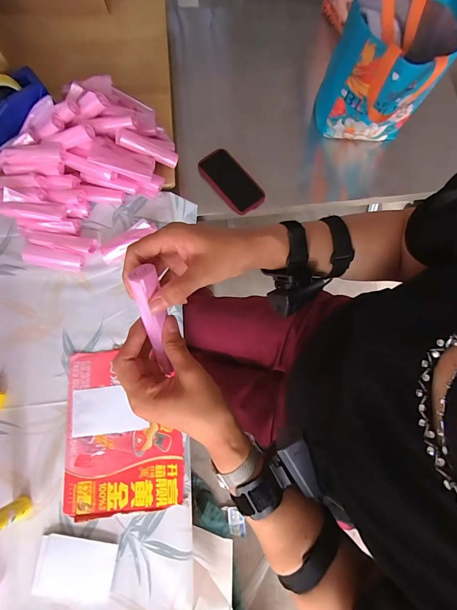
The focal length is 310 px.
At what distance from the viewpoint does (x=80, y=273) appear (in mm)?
635

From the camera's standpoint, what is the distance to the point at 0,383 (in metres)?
0.581

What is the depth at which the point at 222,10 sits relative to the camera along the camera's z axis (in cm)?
91.5

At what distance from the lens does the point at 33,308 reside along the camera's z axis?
620 millimetres

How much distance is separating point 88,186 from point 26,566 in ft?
2.278

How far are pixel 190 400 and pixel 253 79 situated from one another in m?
1.050

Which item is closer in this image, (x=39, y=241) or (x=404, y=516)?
(x=404, y=516)

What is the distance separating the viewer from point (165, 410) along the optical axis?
283 millimetres

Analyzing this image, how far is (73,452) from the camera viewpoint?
0.551 m

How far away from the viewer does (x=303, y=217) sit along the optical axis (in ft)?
2.510

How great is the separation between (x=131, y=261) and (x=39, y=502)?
0.494 meters

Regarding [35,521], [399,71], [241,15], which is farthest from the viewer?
[241,15]

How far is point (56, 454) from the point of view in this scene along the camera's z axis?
1.815ft

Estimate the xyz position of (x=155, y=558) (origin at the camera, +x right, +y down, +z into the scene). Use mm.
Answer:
(-119, 416, 514)

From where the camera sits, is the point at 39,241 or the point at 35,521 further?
the point at 39,241

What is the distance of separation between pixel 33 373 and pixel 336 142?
34.29 inches

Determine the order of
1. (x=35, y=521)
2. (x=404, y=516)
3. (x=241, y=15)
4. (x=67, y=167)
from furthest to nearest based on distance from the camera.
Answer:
(x=241, y=15) → (x=67, y=167) → (x=35, y=521) → (x=404, y=516)

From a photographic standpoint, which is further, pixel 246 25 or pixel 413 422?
pixel 246 25

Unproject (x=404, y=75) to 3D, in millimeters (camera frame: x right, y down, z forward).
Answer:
(329, -430, 586)

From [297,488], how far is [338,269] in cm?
24.7

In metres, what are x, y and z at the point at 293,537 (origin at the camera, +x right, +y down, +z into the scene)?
(0.061, 0.219, 0.294)

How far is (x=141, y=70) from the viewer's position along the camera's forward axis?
81.2cm

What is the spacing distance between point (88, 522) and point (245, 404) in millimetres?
328
